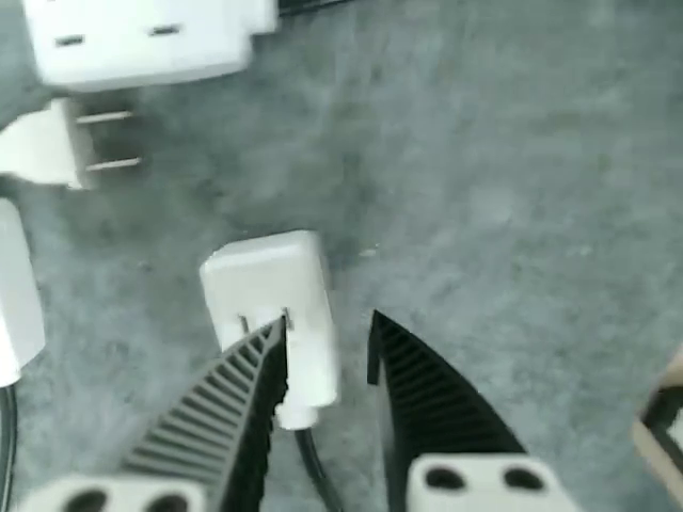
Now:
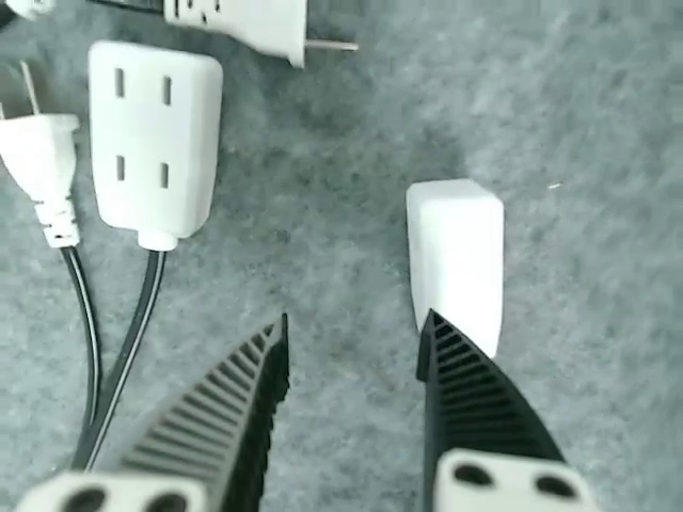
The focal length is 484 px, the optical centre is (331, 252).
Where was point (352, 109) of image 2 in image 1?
[153, 217]
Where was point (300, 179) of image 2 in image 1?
[123, 292]
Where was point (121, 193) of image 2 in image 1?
out of view
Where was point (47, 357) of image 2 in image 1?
out of view
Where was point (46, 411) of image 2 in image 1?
out of view
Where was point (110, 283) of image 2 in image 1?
out of view
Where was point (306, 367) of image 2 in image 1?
hidden
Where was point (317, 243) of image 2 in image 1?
[157, 348]
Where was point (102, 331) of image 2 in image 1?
out of view
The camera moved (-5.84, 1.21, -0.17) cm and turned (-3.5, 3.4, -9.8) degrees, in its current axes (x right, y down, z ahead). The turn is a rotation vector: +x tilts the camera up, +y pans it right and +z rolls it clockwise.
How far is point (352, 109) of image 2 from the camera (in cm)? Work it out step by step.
In image 1: (153, 217)
Lens distortion: small
With the camera's turn undone = (153, 217) rotated by (3.5, -3.4, 9.8) degrees = (130, 153)
Disparity in x = 130 - 352 = -222 px
Pixels from centre = 130 - 331 = -201 px
Depth = (focal length * move right - pixels from centre * move ahead) / disparity = (484 * (-5.84) - (-201) * (-0.17)) / (-222) = (-2826.56 - 34.17) / (-222) = -2860.73 / (-222) = 12.9 cm
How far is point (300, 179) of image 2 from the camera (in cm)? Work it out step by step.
In image 1: (123, 292)
Lens distortion: small
With the camera's turn undone = (123, 292) rotated by (3.5, -3.4, 9.8) degrees = (87, 224)
Disparity in x = 87 - 300 = -213 px
Pixels from centre = 87 - 331 = -244 px
Depth = (focal length * move right - pixels from centre * move ahead) / disparity = (484 * (-5.84) - (-244) * (-0.17)) / (-213) = (-2826.56 - 41.48) / (-213) = -2868.04 / (-213) = 13.5 cm
